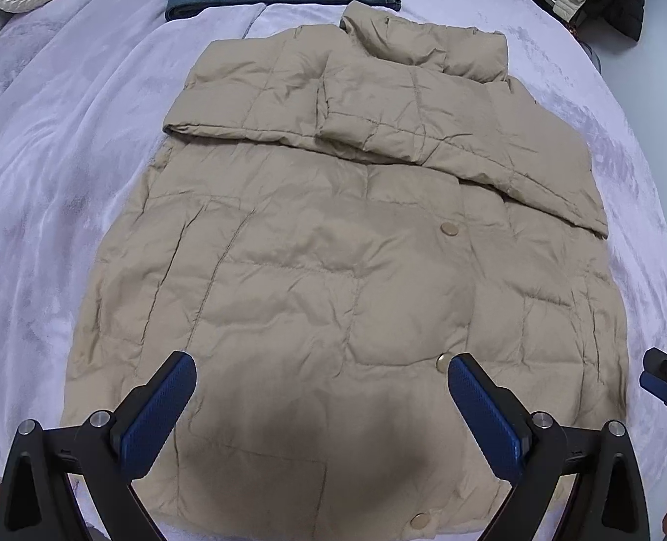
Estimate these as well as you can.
Q: depth of the beige quilted puffer jacket at (326, 286)
I need it in millimetres. Not visible? Then just say 'unknown'.
A: 201 millimetres
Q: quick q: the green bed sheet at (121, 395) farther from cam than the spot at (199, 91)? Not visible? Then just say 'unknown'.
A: unknown
